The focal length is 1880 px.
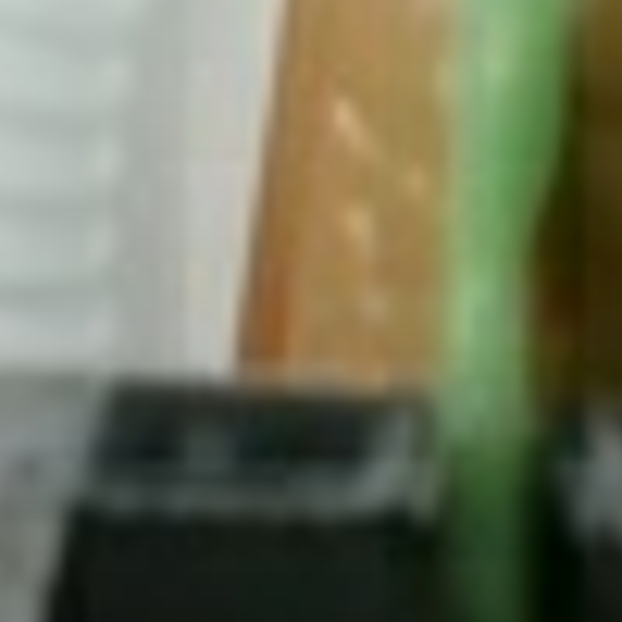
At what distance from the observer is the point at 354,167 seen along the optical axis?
133 mm

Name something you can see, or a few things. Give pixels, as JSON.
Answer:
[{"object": "lettuce", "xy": [516, 31]}]

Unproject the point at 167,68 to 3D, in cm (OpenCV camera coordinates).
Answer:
(-1.2, -2.1, 15.9)

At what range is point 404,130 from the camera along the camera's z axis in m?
0.129

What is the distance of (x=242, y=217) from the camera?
0.160m

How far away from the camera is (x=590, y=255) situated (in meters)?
0.118

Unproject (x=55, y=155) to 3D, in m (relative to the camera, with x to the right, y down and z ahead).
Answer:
(-0.022, -0.014, 0.165)

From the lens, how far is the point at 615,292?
117 millimetres

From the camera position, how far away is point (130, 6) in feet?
0.521

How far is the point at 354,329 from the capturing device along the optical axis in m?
0.135

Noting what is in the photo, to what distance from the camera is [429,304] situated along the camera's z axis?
130 millimetres
